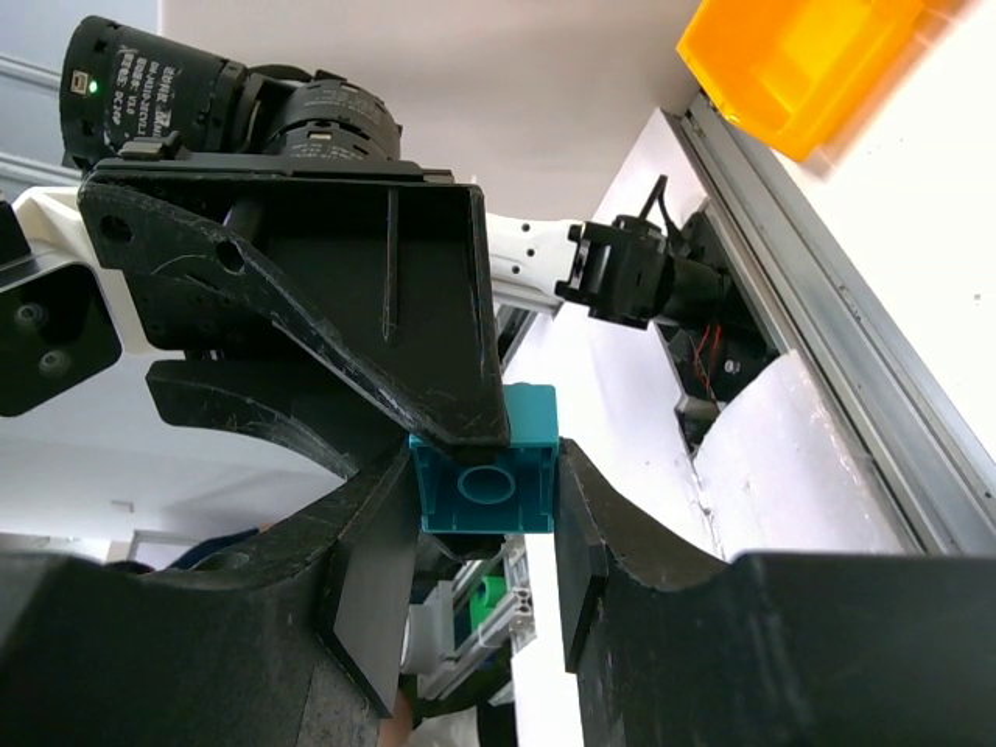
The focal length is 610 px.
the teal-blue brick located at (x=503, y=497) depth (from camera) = 13.7 centimetres
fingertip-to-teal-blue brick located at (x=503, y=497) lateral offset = 0.4 centimetres right
